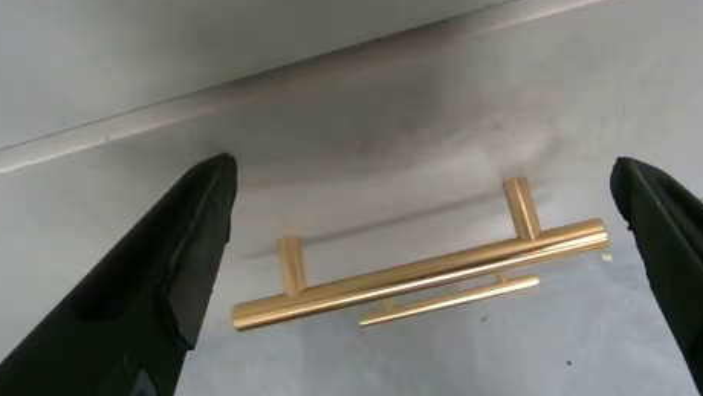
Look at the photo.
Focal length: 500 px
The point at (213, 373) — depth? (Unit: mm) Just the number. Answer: 693
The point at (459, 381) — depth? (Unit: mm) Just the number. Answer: 601
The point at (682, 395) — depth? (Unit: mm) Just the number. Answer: 525
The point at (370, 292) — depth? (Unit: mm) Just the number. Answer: 206
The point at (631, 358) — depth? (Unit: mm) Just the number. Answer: 552
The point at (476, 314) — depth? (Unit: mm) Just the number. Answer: 611
